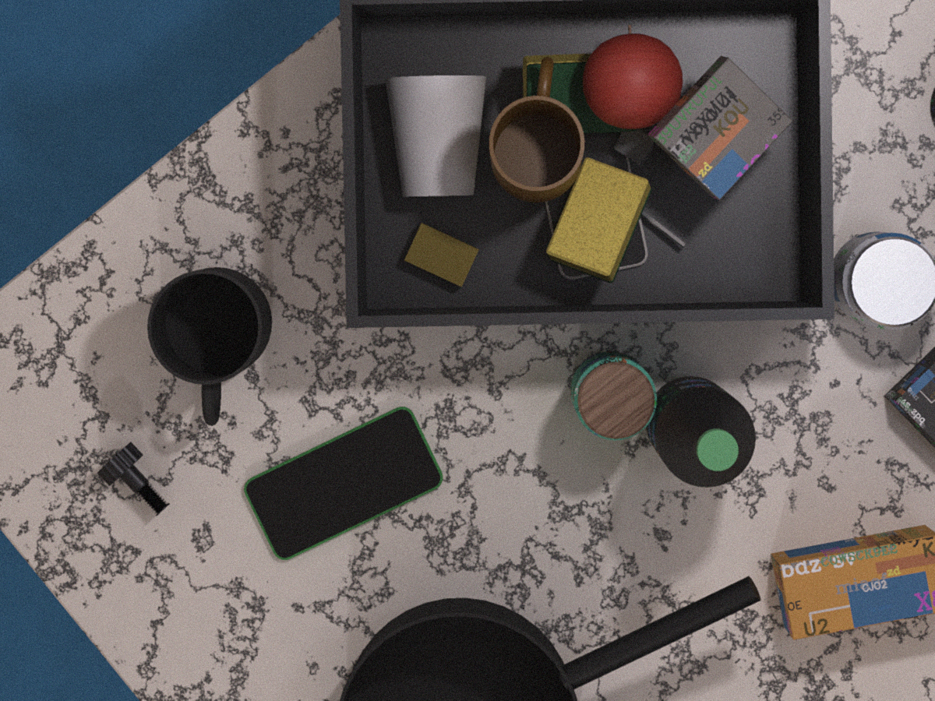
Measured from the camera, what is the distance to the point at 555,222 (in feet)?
8.145

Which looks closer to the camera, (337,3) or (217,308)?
(217,308)

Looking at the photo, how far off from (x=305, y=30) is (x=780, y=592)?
3.225 feet

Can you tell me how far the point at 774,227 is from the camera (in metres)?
2.489

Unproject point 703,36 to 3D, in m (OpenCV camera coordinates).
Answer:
(0.196, -0.261, 2.482)

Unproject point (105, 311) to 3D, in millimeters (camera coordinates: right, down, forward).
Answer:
(-303, -32, 2500)

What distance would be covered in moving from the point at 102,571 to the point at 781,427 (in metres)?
0.582

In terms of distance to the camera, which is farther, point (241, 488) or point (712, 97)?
point (241, 488)

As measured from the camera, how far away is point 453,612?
239.7 cm

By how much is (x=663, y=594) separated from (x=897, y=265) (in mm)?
352

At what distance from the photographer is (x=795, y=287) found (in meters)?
2.492

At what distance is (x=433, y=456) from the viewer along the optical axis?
8.192 feet

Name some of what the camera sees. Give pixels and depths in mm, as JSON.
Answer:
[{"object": "sponge", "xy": [598, 220], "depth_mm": 2390}, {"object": "jar", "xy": [884, 280], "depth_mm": 2372}]

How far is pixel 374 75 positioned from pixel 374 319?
25.8cm

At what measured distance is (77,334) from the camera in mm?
2501

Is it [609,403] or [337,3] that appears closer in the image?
[609,403]

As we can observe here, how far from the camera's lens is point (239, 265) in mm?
2498

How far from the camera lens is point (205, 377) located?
2.436 meters
